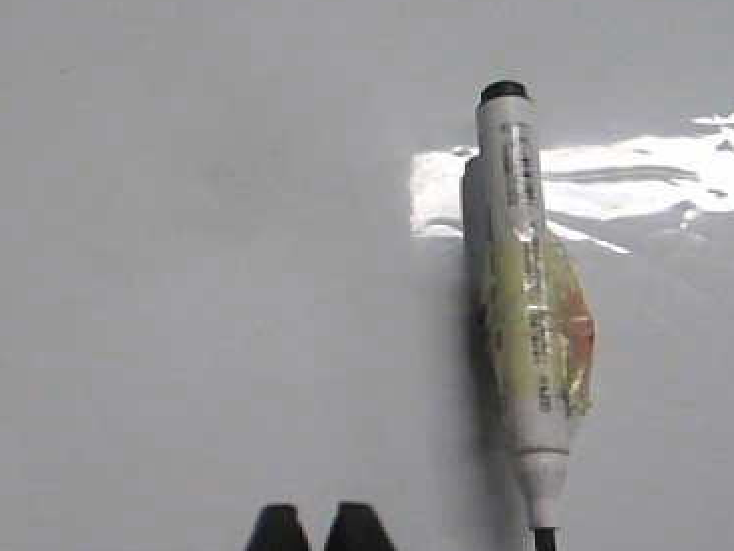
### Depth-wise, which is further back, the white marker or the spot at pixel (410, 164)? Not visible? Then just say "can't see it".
the spot at pixel (410, 164)

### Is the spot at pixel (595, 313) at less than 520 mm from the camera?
yes

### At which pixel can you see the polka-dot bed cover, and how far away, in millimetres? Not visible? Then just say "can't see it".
can't see it

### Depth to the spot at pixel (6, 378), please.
approximately 270 mm

